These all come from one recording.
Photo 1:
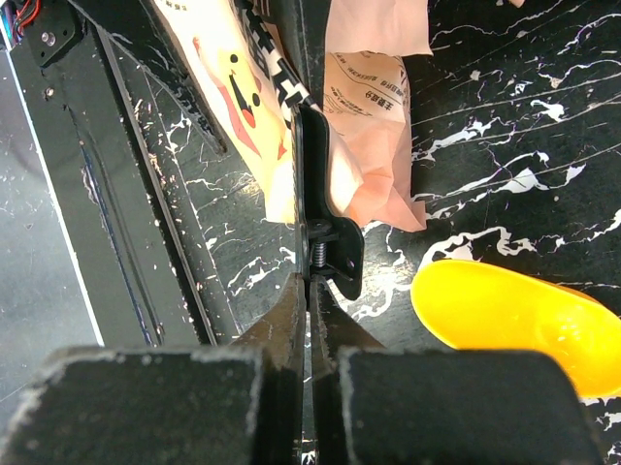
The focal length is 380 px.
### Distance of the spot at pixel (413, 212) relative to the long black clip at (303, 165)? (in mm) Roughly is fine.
157 millimeters.

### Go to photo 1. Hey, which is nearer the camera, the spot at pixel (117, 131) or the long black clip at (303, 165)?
The long black clip at (303, 165).

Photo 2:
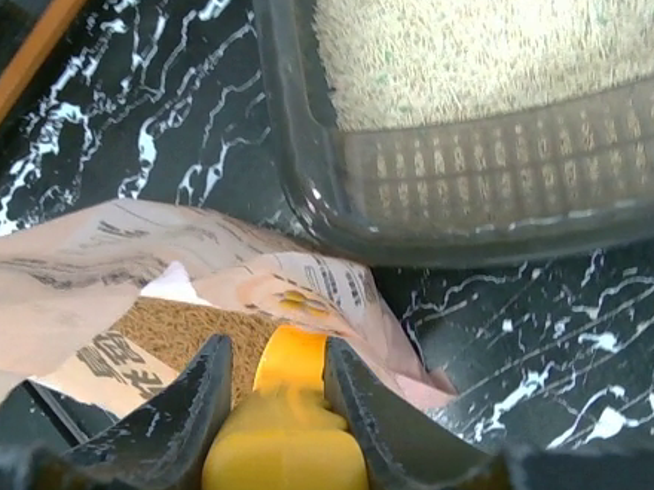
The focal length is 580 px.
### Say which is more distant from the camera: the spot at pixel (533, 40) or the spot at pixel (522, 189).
The spot at pixel (533, 40).

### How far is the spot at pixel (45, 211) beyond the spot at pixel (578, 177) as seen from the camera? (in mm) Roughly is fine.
181 millimeters.

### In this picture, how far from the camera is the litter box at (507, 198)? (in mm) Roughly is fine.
295 millimeters.

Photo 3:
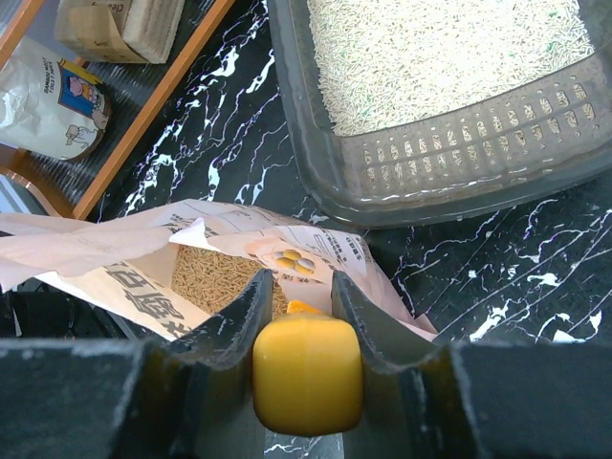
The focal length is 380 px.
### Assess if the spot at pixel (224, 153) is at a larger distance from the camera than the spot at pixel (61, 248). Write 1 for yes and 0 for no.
1

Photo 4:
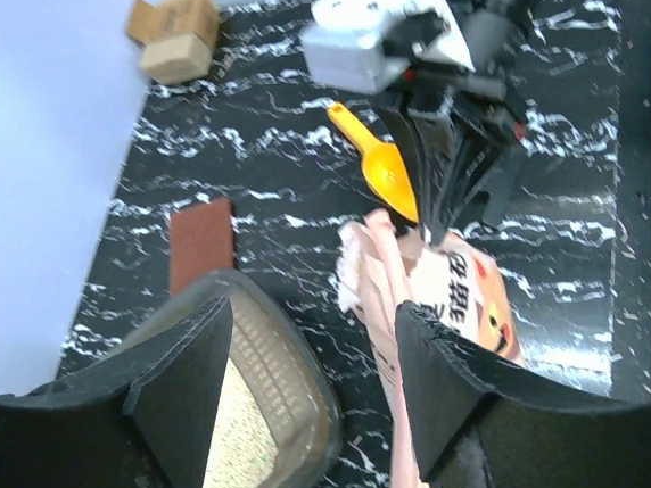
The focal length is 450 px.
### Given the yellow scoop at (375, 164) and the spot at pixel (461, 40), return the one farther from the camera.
The yellow scoop at (375, 164).

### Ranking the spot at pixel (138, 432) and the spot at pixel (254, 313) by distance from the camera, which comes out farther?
The spot at pixel (254, 313).

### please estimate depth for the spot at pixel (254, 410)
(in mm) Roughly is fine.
493 millimeters.

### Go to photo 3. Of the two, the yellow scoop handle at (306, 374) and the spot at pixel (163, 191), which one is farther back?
The spot at pixel (163, 191).

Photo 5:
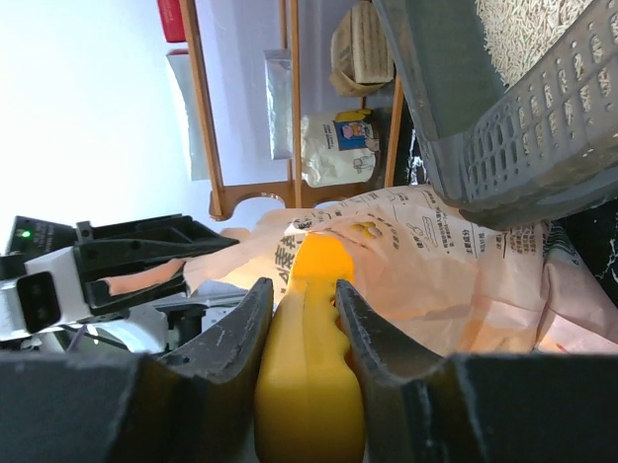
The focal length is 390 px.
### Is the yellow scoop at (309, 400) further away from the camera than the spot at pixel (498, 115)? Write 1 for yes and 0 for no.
0

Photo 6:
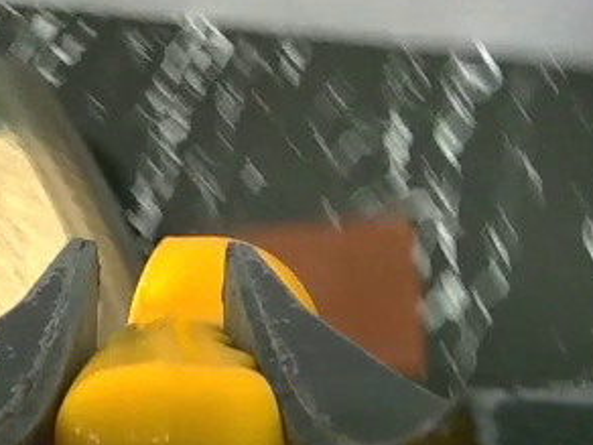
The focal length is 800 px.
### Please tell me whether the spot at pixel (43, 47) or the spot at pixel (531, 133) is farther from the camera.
The spot at pixel (43, 47).

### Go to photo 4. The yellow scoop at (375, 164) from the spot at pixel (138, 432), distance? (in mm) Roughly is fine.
480 millimeters.

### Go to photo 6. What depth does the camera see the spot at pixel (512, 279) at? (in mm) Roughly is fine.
503 millimeters.

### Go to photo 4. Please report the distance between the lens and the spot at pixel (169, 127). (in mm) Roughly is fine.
730 millimeters.

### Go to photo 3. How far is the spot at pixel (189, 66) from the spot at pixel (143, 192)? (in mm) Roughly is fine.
164 millimeters.

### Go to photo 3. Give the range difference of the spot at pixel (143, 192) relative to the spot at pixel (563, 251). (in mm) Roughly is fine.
174 millimeters.

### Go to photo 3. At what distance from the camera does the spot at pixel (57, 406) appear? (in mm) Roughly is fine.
31 millimeters.

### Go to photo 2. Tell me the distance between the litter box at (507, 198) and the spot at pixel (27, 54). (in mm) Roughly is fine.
385 millimeters.

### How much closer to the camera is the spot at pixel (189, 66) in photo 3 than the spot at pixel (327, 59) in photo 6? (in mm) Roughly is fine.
151 millimeters.

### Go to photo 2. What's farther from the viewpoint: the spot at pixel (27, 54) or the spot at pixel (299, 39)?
The spot at pixel (27, 54).

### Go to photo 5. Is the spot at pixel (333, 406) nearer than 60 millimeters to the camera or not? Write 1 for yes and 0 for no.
0

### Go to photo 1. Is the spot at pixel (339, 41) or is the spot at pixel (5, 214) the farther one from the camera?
The spot at pixel (5, 214).

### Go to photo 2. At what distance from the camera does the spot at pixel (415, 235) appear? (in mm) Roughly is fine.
305 millimeters.

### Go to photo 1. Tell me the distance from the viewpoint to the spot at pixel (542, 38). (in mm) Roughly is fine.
245 millimeters.

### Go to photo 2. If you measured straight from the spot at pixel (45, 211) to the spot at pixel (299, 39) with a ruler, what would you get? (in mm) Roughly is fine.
276 millimeters.

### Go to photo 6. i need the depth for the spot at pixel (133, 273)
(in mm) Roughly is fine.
462 millimeters.

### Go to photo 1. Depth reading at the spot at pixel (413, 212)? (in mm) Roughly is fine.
277 millimeters.

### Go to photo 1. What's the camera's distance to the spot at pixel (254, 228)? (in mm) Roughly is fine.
330 millimeters.

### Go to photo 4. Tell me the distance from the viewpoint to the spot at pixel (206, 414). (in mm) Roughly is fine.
120 millimeters.

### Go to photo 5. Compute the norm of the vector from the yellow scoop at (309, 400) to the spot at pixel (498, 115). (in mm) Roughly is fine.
209 millimeters.

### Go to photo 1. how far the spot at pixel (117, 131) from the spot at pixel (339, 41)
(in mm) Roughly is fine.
297 millimeters.

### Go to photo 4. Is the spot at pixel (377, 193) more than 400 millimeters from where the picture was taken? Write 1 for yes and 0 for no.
1

